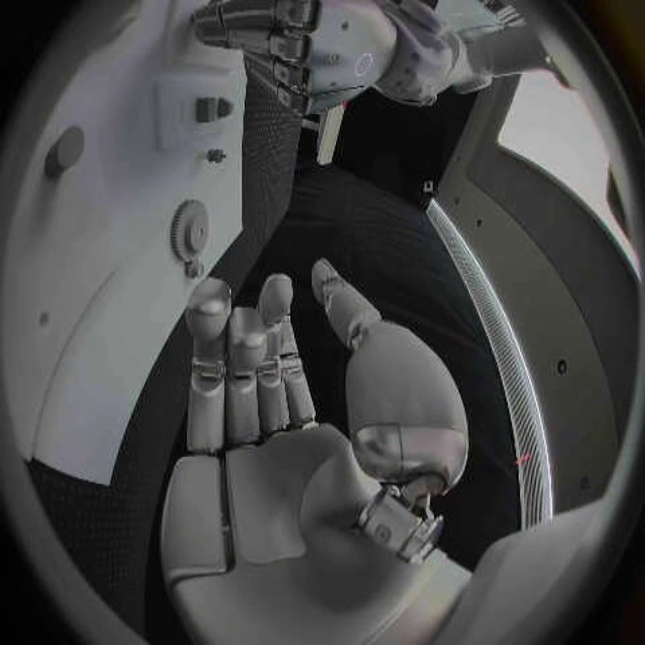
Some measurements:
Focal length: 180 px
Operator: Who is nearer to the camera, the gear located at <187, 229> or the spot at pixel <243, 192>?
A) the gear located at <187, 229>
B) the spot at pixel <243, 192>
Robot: A) the gear located at <187, 229>
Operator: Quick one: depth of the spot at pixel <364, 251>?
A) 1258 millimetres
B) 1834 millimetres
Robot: A) 1258 millimetres
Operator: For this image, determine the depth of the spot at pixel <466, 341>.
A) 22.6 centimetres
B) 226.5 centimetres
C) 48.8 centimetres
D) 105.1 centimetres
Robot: D) 105.1 centimetres
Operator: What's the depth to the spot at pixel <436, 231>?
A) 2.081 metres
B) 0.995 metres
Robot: A) 2.081 metres
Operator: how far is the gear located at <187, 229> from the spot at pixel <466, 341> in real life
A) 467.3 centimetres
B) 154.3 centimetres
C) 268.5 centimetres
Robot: B) 154.3 centimetres
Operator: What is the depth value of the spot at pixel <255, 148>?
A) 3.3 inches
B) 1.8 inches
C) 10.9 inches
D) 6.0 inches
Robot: C) 10.9 inches
